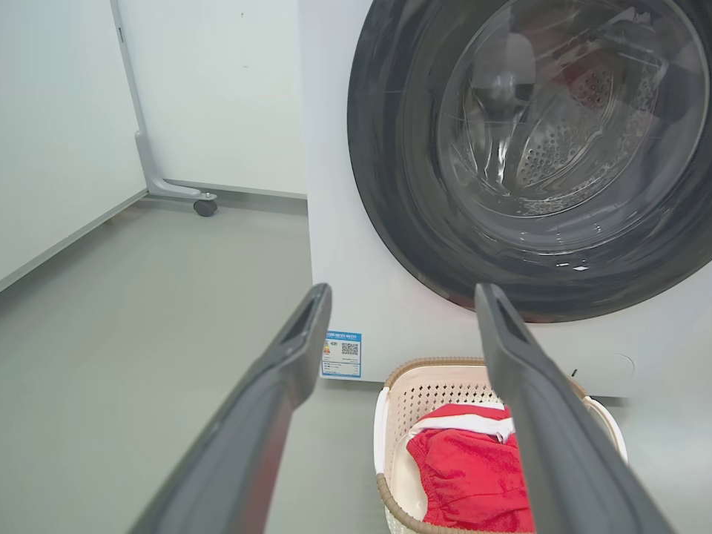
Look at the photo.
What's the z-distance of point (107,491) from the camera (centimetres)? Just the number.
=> 50.7
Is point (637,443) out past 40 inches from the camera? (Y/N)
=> N
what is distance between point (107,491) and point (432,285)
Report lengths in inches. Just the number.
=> 20.7
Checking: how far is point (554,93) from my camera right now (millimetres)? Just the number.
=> 398
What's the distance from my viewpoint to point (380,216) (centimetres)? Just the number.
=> 44.0
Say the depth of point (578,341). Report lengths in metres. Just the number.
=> 0.517
